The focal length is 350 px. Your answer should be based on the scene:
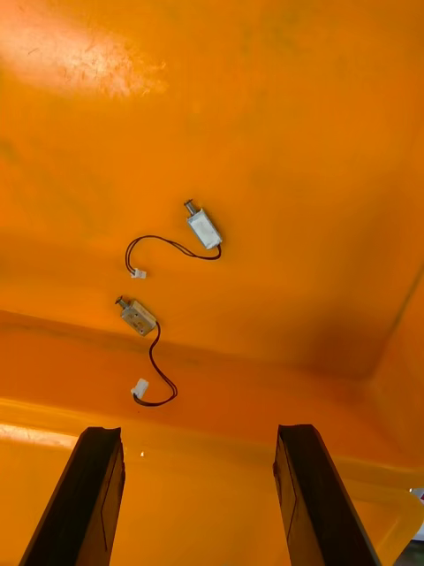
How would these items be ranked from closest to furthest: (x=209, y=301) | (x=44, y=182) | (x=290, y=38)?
(x=290, y=38)
(x=44, y=182)
(x=209, y=301)

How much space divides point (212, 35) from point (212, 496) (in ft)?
1.05

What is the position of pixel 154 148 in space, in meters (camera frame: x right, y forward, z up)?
(-0.026, 0.184, 0.067)

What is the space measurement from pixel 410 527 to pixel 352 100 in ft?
0.79

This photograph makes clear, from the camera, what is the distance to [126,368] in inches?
7.96

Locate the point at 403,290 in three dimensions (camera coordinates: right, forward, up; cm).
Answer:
(12.5, 21.5, -1.0)

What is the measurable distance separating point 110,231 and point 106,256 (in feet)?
0.05

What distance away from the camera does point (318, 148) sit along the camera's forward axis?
18.5 centimetres

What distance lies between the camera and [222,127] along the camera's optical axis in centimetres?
18.1

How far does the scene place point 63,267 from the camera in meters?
0.21

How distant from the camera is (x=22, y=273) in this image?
0.692 ft

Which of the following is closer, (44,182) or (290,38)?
(290,38)

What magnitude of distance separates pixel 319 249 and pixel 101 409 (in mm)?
149

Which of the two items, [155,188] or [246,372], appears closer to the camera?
[155,188]

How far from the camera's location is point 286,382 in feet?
0.74

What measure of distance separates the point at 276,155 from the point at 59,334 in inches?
6.54

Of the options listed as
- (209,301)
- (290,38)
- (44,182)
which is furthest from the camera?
(209,301)

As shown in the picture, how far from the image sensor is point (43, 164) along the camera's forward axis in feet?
0.61

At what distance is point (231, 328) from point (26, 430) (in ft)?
0.42

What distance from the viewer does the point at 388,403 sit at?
0.22 meters

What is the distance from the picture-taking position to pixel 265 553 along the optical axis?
0.31 meters

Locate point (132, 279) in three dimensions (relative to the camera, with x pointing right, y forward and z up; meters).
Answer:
(-0.043, 0.212, -0.003)

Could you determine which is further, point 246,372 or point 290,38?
point 246,372
